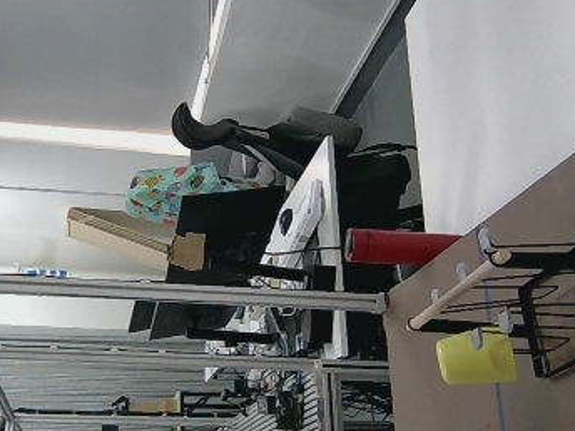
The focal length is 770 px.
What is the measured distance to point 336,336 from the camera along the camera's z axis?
7.185 feet

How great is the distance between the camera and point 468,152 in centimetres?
152.4

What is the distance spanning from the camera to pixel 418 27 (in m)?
1.80

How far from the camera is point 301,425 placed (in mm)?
2223

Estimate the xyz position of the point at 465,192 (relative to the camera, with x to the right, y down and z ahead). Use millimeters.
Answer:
(338, -41, 1526)

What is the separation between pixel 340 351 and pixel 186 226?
59.6 centimetres

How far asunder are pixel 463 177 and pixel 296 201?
3.882ft

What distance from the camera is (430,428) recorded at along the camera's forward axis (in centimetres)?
136.8

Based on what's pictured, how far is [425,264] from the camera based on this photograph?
4.924ft

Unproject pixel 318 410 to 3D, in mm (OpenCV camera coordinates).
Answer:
(85, 538, 2118)

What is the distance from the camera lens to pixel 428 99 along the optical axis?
1.72m

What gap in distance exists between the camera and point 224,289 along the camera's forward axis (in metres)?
1.52

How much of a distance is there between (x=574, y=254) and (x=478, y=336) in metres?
0.14

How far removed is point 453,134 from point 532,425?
682 mm

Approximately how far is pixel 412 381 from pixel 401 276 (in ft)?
0.72

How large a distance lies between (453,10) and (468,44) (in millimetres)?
115

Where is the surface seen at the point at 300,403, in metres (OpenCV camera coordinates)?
(0.037, 0.552, 2.245)

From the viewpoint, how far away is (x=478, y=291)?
4.100 ft
